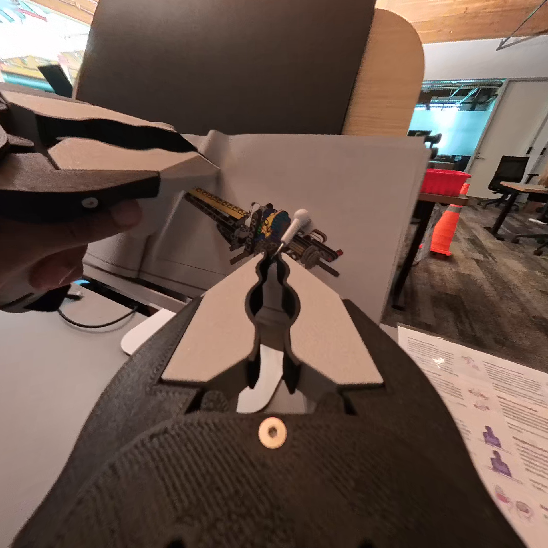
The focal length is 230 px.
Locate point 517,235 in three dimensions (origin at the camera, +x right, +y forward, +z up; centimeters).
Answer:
(340.6, 321.8, 54.1)

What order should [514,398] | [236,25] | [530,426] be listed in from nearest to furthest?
[236,25], [530,426], [514,398]

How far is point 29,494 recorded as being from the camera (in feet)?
0.603

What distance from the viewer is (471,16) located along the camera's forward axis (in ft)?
13.725

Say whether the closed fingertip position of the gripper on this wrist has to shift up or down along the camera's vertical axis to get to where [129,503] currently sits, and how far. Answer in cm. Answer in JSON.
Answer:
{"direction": "down", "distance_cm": 5.5}

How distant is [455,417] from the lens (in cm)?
25.7

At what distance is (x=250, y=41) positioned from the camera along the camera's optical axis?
169 millimetres

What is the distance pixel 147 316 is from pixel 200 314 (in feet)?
1.125

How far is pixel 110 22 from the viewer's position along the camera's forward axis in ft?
0.756

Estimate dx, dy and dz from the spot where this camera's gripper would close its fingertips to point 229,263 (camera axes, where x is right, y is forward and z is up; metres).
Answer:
(-0.031, 0.011, -0.007)

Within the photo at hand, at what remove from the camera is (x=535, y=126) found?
493.7cm

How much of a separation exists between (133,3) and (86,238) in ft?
0.870

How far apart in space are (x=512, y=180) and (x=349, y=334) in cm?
679.5

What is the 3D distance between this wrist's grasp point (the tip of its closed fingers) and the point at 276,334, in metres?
0.056

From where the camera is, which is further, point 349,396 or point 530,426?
point 530,426

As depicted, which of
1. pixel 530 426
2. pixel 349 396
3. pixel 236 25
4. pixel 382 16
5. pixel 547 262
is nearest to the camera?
pixel 349 396

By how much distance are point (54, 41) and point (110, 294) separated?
7.124m

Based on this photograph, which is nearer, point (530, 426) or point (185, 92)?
point (185, 92)

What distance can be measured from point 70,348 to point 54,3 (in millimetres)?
7671

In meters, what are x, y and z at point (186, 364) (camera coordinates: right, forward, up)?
(-0.026, 0.068, -0.027)

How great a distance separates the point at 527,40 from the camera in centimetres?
442.0

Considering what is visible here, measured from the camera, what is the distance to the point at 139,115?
8.09 inches

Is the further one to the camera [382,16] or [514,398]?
[514,398]

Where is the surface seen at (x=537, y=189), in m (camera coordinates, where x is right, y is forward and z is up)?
(3.036, 2.651, 0.976)

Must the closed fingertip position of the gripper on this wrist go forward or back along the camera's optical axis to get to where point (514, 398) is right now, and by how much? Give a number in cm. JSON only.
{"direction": "forward", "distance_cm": 12.9}

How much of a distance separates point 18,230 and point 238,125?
14.1cm

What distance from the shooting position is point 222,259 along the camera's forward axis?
0.165 meters
